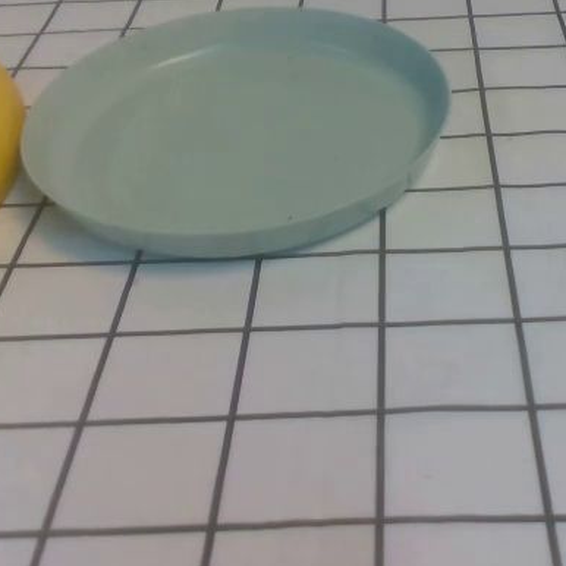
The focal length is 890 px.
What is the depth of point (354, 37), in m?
0.481
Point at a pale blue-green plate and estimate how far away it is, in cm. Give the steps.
Position in the image: (236, 132)
Endpoints: (21, 143), (444, 121)
Size in pixels = √((444 - 21)² + (143 - 121)²) = 424 px
Actual size ≈ 19.1 cm
Depth = focal length · actual size / size in pixels = 890 · 19.1 / 424 = 40.1 cm
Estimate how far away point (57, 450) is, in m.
0.293
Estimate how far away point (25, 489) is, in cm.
28.2
